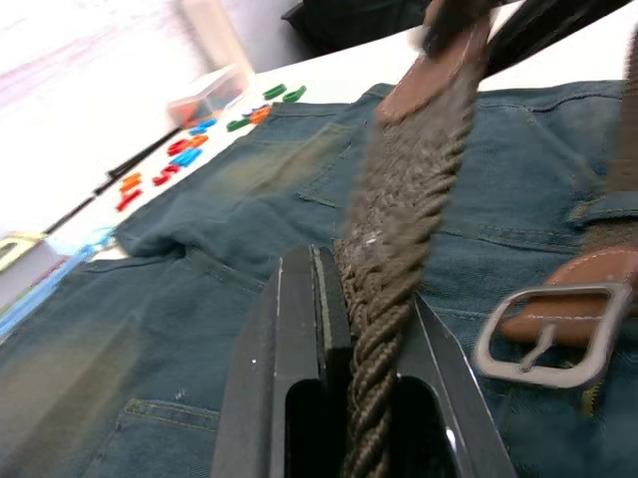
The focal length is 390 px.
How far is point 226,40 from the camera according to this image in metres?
0.720

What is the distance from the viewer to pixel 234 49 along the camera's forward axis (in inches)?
28.82

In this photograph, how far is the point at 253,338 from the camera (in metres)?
0.064

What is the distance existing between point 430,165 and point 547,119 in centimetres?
25.0

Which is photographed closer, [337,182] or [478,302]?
[478,302]

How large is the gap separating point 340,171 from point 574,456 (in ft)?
0.827

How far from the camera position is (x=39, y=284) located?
1.304 feet

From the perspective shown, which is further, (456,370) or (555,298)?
(555,298)

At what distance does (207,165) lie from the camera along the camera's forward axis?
0.487m

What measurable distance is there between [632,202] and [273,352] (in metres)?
0.184

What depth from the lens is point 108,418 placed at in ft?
0.733

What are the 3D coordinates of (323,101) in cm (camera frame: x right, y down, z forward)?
(0.8, -18.0, 51.5)

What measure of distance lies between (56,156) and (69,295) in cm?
30.8

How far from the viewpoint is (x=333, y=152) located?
0.361 meters

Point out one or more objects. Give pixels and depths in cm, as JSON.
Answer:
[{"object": "silver buckle", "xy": [543, 334], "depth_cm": 13.6}, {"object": "braided belt", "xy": [399, 229], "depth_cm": 6.9}]

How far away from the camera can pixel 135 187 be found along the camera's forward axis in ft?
1.857

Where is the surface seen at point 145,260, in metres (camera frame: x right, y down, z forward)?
(-0.155, 0.021, 0.349)

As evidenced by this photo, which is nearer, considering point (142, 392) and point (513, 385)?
point (513, 385)
